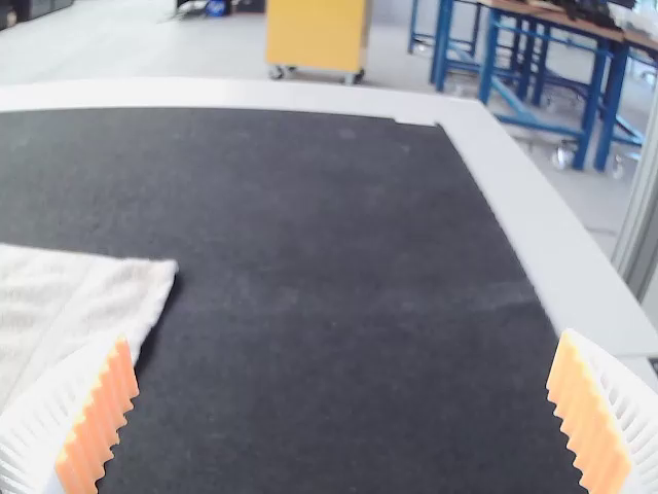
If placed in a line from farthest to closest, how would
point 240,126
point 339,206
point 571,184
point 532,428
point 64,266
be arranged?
1. point 571,184
2. point 240,126
3. point 339,206
4. point 64,266
5. point 532,428

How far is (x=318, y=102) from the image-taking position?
37.19 inches

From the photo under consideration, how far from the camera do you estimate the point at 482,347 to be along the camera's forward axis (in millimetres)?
418

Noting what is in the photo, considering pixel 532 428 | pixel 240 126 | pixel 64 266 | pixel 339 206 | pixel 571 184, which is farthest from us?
pixel 571 184

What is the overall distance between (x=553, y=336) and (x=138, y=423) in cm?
32.7

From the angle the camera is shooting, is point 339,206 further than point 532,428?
Yes

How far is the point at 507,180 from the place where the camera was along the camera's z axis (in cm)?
72.3

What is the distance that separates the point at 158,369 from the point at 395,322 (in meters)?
0.18

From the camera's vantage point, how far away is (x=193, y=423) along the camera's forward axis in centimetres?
32.8

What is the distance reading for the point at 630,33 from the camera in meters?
2.33

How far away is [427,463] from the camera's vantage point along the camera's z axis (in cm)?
31.8

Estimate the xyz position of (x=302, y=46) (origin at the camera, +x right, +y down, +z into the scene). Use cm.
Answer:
(-22.5, -140.7, 352.1)

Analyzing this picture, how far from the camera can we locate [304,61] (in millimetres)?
3570

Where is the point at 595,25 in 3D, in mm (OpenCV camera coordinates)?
(1365, -1235, 2440)

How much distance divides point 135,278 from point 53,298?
76 millimetres

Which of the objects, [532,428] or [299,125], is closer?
[532,428]

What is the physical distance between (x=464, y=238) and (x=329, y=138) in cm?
29.6

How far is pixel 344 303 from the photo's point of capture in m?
0.45

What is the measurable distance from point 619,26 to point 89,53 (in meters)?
4.19

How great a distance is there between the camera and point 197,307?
0.43m

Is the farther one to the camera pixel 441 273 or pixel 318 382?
pixel 441 273

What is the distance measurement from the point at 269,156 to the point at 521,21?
248.2 centimetres

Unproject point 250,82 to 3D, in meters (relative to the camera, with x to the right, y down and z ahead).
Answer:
(-0.165, -0.337, 1.029)
